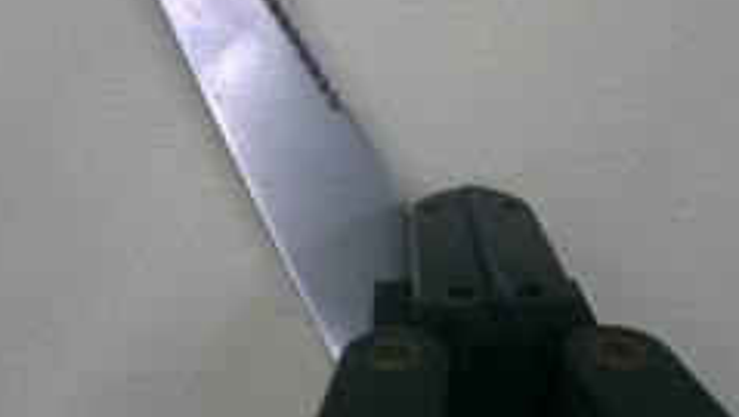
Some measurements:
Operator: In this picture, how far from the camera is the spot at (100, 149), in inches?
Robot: About 4.8 inches from the camera.
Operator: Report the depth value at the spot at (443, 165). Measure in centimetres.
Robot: Depth: 12.1 centimetres.
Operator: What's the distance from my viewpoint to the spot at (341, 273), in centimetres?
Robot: Depth: 10.4 centimetres.
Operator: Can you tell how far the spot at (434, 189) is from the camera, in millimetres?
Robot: Maybe 108 millimetres.
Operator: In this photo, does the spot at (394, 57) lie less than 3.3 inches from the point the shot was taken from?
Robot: no
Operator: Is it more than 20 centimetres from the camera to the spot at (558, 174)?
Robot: no
